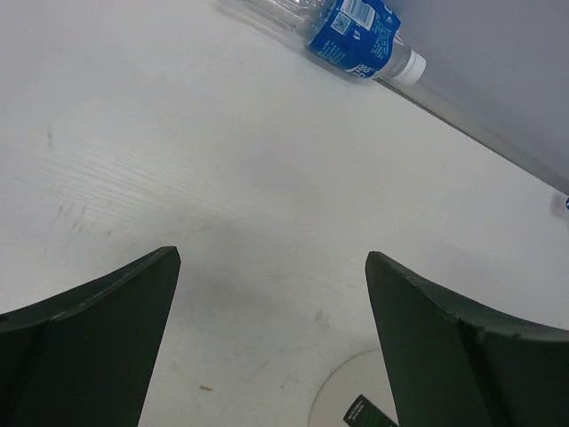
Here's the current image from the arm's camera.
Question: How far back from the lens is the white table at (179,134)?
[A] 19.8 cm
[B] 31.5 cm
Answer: B

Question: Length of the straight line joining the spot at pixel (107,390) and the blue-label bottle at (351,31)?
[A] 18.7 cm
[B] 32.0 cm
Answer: B

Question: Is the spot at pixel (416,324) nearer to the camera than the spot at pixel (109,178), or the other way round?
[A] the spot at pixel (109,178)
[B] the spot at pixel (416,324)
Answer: B

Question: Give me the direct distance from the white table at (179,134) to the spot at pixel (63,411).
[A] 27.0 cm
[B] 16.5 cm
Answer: A

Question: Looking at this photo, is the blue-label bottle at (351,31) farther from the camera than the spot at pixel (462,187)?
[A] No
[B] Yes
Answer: A

